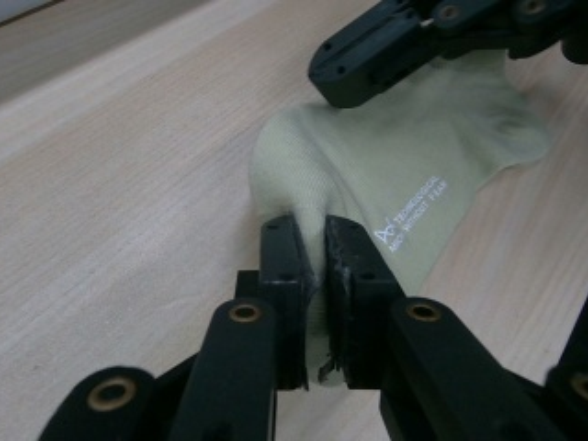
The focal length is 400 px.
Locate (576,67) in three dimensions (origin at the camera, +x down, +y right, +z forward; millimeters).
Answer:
(-89, 163, 235)

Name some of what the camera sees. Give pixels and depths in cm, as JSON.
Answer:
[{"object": "pale green sock", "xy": [403, 175], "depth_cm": 14.7}]

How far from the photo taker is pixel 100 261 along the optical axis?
0.410 feet

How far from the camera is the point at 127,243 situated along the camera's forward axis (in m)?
0.130

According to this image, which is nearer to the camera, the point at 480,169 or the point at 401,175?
the point at 401,175

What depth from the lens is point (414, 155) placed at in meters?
0.153

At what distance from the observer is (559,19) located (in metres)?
0.125

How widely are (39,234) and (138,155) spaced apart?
42 millimetres

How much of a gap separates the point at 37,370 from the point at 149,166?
0.073 metres

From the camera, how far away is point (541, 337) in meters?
0.156

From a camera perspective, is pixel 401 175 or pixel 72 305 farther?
pixel 401 175

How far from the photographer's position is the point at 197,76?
0.163 metres

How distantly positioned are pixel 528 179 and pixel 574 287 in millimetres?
52

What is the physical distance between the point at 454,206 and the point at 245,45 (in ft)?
0.374

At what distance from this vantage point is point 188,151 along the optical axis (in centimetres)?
14.8

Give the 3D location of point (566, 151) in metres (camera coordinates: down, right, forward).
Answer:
(-0.034, 0.136, 0.203)

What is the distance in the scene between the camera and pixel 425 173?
15.2 centimetres

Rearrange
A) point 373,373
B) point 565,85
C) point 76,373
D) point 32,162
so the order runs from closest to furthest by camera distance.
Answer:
point 373,373 < point 76,373 < point 32,162 < point 565,85
